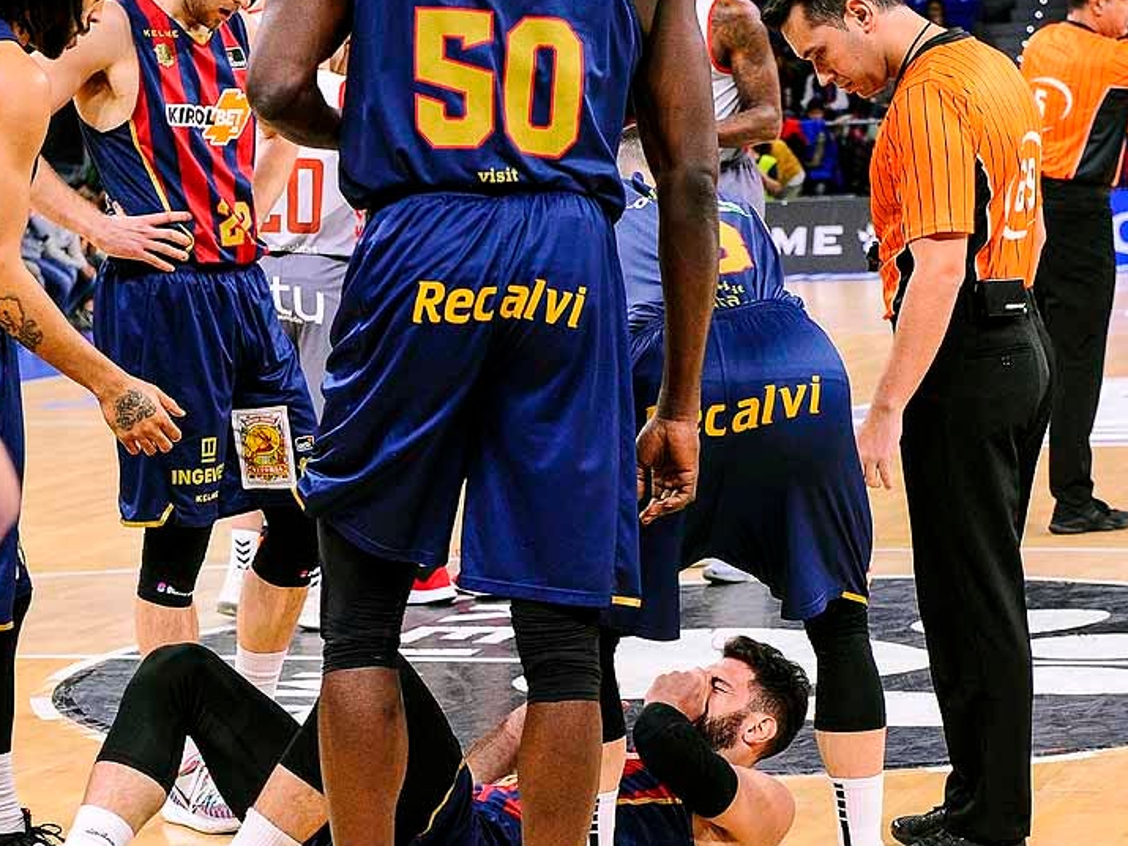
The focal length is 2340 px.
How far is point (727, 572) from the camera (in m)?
8.203
